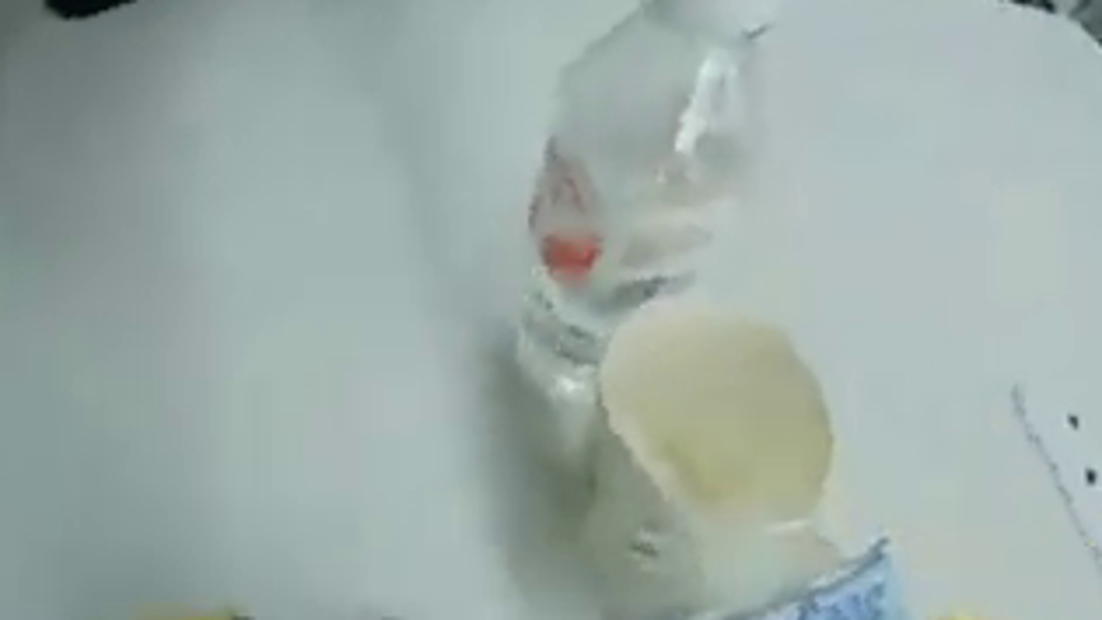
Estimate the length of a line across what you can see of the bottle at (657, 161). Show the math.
Physical size ≈ 5.5 cm
Opposite edges: (551, 136), (745, 182)
Size in the image = √((745 − 551)² + (182 − 136)²) = 199 px
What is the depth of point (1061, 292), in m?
0.394
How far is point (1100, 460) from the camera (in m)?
0.315
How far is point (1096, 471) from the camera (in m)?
0.310
